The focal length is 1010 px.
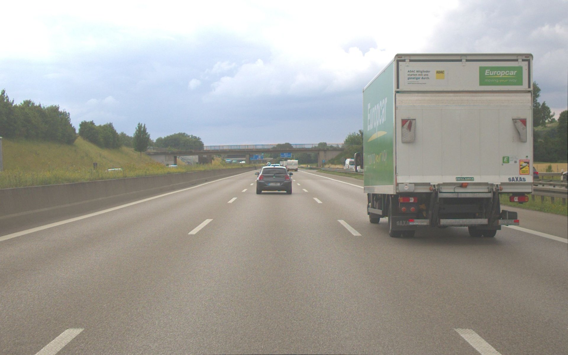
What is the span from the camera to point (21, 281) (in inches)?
508

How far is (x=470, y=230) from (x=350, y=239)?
9.42 feet

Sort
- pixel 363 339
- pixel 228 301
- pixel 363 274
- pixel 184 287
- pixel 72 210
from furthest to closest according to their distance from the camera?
pixel 72 210
pixel 363 274
pixel 184 287
pixel 228 301
pixel 363 339

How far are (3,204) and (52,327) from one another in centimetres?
1368

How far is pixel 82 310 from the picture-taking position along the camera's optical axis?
34.1 ft

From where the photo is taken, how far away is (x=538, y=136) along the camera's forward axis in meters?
17.3

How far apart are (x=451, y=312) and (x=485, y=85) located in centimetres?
783

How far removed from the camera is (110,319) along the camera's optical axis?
32.4ft

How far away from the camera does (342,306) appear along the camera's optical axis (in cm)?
1077

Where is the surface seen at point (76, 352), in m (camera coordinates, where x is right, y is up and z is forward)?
(-1.66, -1.43, 8.19)

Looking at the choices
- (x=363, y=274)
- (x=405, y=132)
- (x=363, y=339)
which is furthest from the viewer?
(x=405, y=132)

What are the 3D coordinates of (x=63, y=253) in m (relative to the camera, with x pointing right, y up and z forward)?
(-3.62, -1.30, 16.76)

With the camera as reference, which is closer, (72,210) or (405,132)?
(405,132)

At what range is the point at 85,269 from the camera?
1430cm

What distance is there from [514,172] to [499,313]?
737 cm

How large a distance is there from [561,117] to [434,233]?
3.39 meters

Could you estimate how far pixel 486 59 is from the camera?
17343mm

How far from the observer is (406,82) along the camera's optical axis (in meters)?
18.0

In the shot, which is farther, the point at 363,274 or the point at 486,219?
the point at 486,219

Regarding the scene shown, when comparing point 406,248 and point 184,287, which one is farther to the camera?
point 406,248

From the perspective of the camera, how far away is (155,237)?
66.1 ft

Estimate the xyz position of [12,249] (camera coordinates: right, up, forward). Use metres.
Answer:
(-4.66, -1.31, 17.53)

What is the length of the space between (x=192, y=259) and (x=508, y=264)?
189 inches
